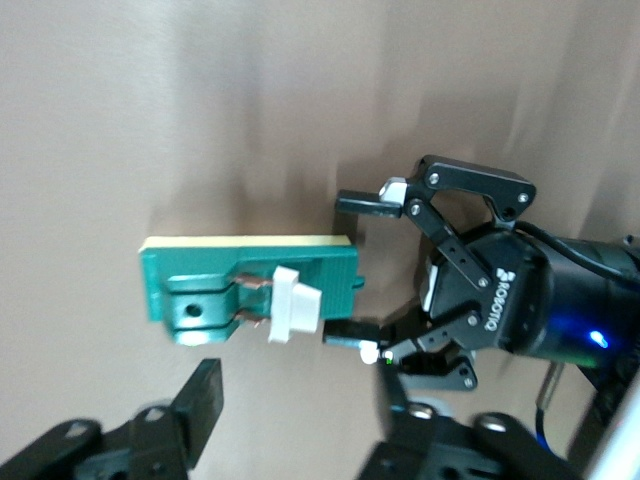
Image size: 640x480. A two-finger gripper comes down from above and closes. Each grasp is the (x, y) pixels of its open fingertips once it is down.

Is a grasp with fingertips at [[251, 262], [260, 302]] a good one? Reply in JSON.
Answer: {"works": false, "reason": "too_narrow"}

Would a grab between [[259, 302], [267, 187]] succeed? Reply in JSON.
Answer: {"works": false, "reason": "finger_hits_object"}

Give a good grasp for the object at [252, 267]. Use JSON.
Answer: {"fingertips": [[258, 229], [259, 330]]}

